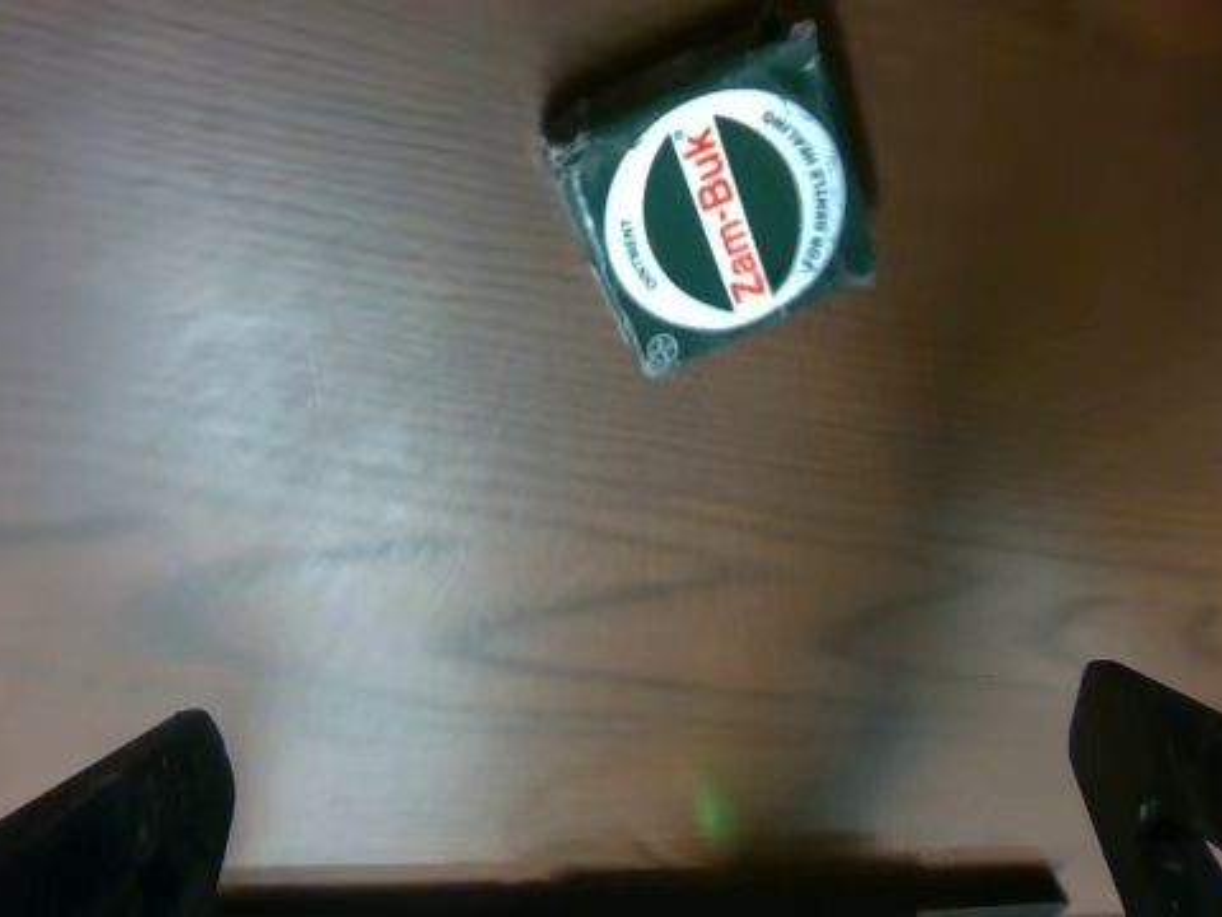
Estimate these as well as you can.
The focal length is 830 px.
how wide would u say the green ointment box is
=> 61 mm
